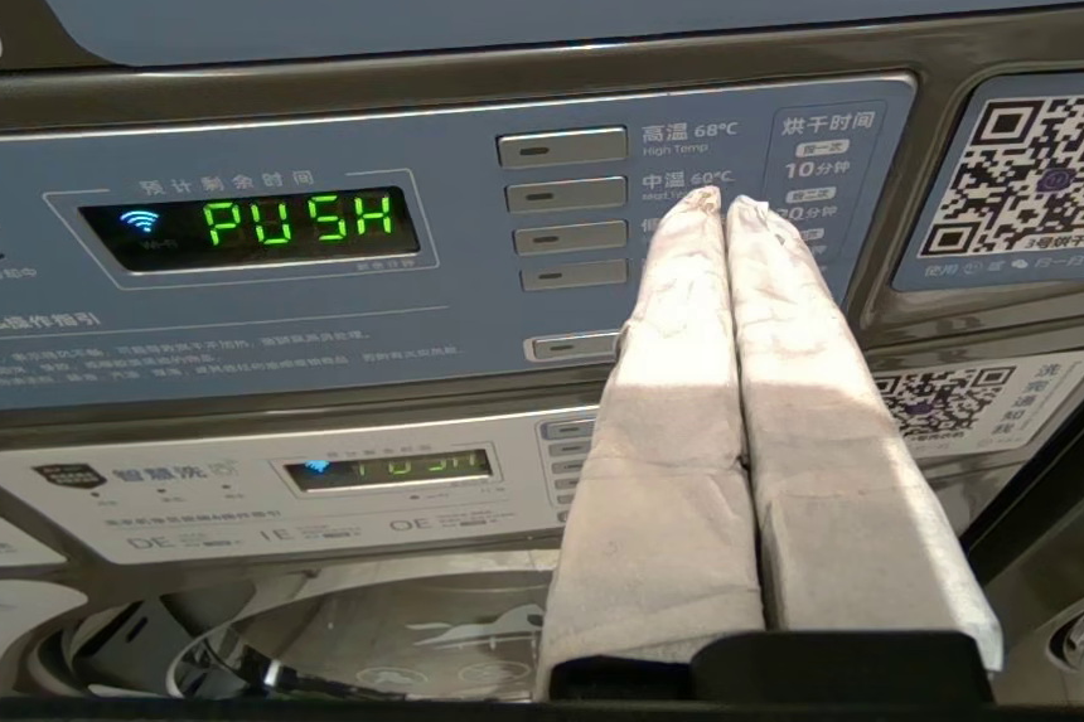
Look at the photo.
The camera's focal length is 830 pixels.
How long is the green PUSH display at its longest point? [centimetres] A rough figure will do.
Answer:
roughly 7 centimeters
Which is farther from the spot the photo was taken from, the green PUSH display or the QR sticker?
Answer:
the QR sticker
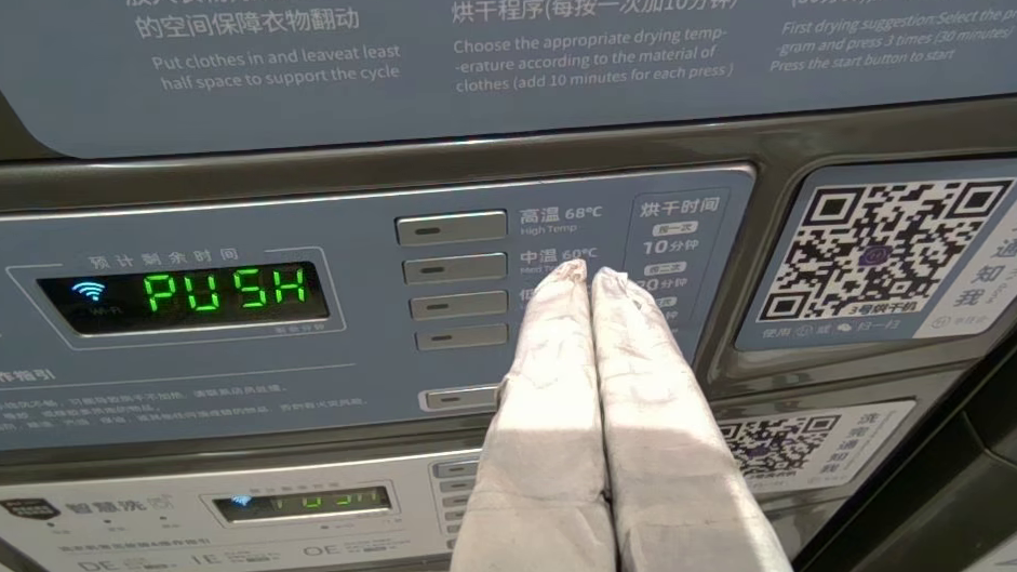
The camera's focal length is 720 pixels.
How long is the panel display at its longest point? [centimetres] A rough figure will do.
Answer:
roughly 7 centimeters
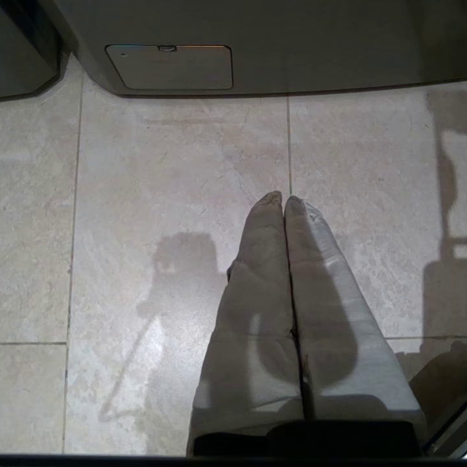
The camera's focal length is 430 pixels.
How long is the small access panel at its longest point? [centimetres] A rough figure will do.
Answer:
roughly 16 centimeters
